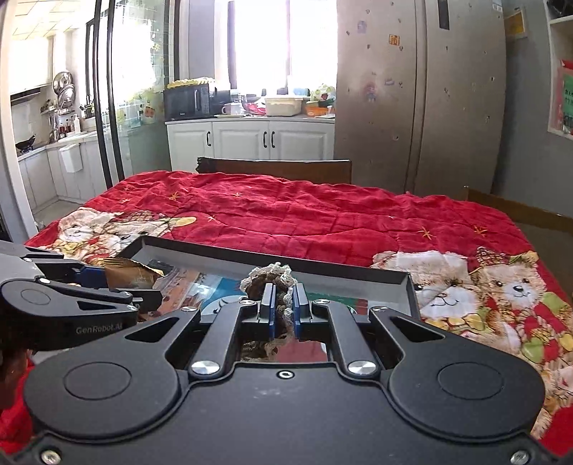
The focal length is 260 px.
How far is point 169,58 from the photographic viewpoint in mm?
1860

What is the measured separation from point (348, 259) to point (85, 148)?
279.6 cm

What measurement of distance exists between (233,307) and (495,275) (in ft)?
1.16

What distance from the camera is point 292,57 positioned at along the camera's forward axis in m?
1.84

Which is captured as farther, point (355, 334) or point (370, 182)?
point (370, 182)

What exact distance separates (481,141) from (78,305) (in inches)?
59.74

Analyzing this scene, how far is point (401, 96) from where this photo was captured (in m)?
1.08

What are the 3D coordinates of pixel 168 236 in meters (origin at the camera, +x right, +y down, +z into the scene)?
(-0.179, 0.018, 0.384)

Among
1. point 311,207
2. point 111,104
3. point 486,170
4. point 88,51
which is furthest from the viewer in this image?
point 88,51

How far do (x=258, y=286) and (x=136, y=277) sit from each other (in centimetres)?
11.6

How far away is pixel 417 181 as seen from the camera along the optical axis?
1231mm

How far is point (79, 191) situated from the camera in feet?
7.63

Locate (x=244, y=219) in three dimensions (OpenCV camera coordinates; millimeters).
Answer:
(-64, -8, 423)

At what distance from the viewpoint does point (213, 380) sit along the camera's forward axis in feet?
0.17

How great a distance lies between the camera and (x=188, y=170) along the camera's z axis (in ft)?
6.68

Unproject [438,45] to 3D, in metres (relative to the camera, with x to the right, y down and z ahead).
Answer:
(0.732, -0.859, 0.897)

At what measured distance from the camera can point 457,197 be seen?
46.37 inches

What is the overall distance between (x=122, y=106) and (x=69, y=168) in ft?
4.12

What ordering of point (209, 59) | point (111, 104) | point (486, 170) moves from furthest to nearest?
point (209, 59), point (111, 104), point (486, 170)

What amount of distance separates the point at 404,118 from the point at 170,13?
7.114 ft

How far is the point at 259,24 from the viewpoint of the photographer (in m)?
1.77

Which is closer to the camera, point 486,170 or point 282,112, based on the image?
point 486,170

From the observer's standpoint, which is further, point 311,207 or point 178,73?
point 178,73
